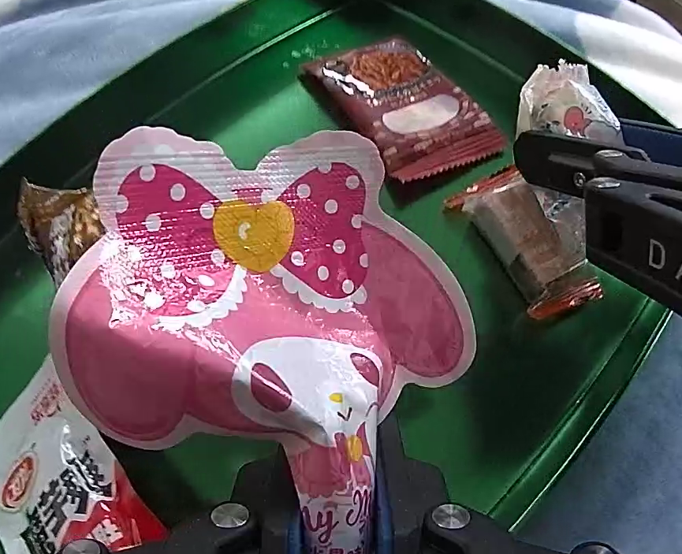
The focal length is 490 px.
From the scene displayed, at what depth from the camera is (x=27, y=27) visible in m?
0.245

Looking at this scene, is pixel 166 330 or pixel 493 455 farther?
pixel 493 455

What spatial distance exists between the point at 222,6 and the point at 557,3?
207 millimetres

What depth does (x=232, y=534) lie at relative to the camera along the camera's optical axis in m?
0.071

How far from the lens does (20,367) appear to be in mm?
154

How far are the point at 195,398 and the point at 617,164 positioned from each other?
0.349 ft

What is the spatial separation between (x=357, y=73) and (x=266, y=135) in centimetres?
4.9

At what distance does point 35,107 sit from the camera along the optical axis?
21.1cm

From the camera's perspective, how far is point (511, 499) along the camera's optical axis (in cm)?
12.6

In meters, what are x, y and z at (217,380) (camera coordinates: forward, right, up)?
(0.077, -0.020, -0.017)

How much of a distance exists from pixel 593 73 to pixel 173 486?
0.230 meters

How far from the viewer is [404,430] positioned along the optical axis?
14.3 cm

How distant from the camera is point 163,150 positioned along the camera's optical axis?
86 millimetres

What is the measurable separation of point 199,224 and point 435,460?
9.9 cm

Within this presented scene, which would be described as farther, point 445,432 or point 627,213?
point 445,432

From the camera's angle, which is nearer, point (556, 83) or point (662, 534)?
point (662, 534)

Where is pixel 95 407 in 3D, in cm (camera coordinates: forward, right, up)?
(8.1, -4.7, -2.4)

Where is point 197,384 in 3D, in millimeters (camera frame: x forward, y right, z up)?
(77, -24, -18)

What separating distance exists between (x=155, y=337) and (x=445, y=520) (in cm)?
5.8

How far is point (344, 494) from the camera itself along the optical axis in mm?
80

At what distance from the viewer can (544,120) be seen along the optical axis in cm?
15.6

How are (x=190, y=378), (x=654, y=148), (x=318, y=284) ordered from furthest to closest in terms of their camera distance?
(x=654, y=148)
(x=318, y=284)
(x=190, y=378)

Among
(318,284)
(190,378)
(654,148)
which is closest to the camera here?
(190,378)
